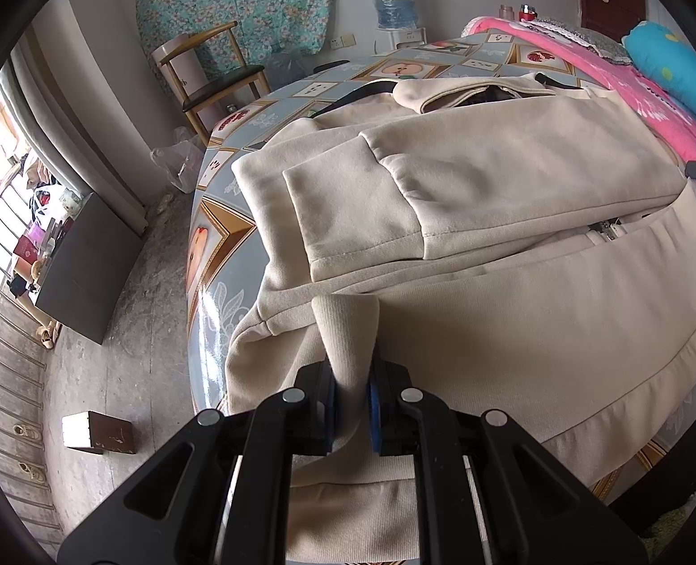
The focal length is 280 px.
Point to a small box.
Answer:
(97,433)

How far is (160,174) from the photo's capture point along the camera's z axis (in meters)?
1.195

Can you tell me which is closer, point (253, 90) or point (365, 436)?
point (365, 436)

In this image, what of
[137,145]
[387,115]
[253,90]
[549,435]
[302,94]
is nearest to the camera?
[549,435]

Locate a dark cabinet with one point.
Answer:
[87, 270]

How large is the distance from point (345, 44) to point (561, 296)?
2.011 metres

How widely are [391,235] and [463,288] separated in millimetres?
48

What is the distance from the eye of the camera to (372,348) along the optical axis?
9.6cm

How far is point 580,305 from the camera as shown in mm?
106

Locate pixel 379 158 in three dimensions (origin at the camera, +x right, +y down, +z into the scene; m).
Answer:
(0.022, -0.090, 0.184)

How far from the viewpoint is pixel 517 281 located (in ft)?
0.398

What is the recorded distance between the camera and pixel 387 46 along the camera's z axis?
50.50 inches

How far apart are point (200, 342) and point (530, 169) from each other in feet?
0.911

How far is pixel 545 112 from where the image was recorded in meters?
0.187

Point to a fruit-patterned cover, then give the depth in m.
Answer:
(226,241), 0.210 m

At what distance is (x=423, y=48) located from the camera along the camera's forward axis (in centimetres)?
40.5

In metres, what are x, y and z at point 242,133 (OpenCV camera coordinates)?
(-0.149, -0.207, 0.324)

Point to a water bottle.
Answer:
(395,9)

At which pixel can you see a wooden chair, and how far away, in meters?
[216,72], 1.227 meters

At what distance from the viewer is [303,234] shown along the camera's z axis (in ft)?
0.541

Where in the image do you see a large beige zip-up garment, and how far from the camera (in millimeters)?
(485, 192), 159 millimeters

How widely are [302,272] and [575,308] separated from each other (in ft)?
0.497

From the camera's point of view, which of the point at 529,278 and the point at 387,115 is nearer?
the point at 529,278
